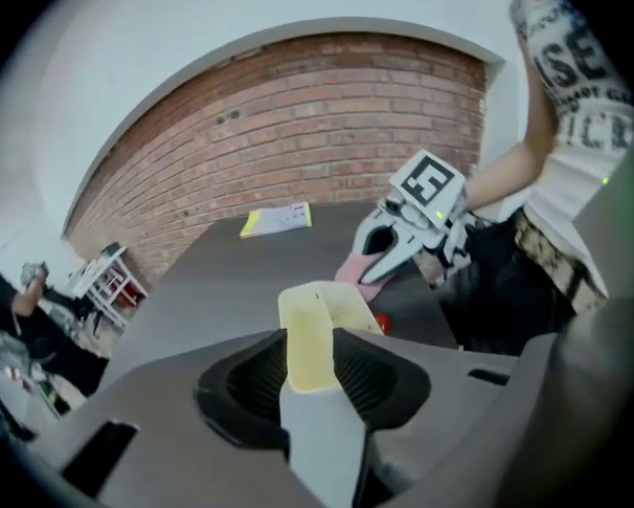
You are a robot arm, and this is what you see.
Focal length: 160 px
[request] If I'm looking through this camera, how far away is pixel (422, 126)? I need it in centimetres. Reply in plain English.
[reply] Seen from the camera, pixel (422, 126) lies at a depth of 45.2 centimetres.
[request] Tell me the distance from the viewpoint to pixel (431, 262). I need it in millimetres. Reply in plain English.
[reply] Pixel (431, 262) lies at roughly 869 millimetres from the camera.
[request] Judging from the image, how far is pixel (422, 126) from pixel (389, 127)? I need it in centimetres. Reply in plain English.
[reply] distance from pixel (422, 126) to pixel (389, 127) is roughly 14.1 centimetres
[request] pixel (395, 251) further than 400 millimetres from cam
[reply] No.
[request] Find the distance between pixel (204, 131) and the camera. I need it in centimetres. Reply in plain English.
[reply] Pixel (204, 131) is at a depth of 48.6 centimetres.
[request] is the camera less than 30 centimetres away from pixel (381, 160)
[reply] No.
